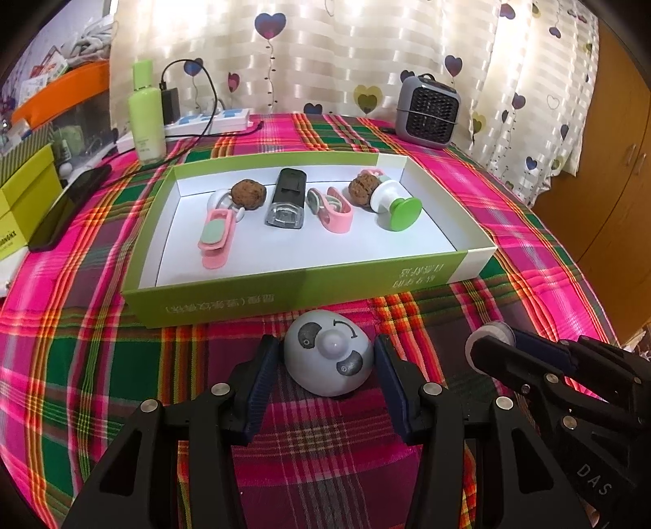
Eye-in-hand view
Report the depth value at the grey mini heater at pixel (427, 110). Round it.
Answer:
34 cm.
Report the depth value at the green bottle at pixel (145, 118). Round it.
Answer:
21 cm.
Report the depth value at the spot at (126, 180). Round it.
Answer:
23 cm.
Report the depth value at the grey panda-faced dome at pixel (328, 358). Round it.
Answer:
11 cm.
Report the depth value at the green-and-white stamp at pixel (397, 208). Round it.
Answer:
18 cm.
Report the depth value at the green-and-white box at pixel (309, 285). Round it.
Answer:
13 cm.
